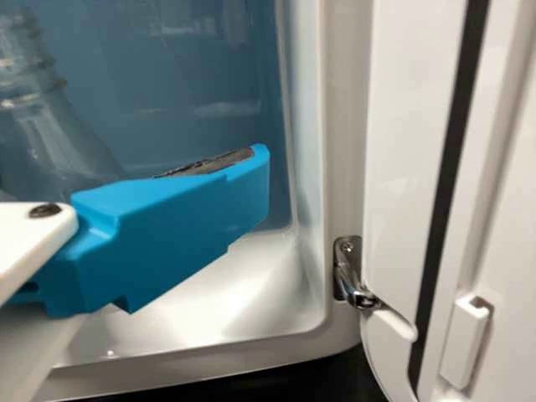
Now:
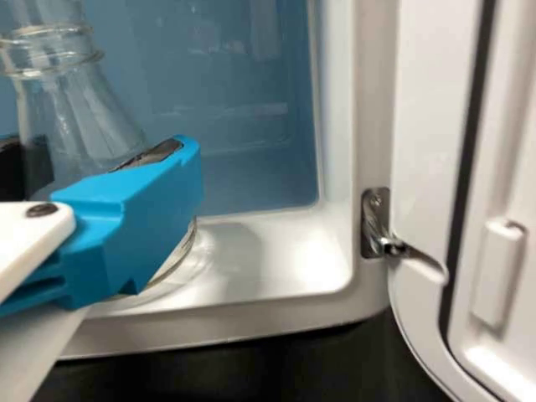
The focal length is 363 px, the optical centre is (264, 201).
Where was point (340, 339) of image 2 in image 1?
[314, 376]
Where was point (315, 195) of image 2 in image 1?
[288, 217]
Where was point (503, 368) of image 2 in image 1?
out of view
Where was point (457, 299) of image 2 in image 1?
[426, 358]
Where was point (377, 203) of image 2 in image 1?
[349, 249]
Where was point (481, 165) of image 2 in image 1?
[450, 244]
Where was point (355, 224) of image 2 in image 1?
[327, 270]
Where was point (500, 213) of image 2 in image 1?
[469, 288]
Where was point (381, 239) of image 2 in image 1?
[353, 291]
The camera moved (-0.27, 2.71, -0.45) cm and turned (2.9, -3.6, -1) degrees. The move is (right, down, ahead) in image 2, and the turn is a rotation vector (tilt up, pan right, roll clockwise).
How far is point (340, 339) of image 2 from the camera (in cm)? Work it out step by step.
In image 1: (314, 376)
Lens distortion: small
With the camera's turn undone = (314, 376) rotated by (-2.9, 3.6, 1) degrees = (336, 402)
Disparity in y = 402 - 339 = 63 px
Pixels from centre = 402 - 201 = 201 px
Depth = (focal length * move down - pixels from centre * move ahead) / disparity = (363 * 2.71 - 201 * (-0.45)) / 63 = (983.73 - (-90.45)) / 63 = 1074.18 / 63 = 17.1 cm
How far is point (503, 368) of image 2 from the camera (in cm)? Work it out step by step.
In image 1: out of view, so can't triangulate
Estimated depth ~ 11.5 cm
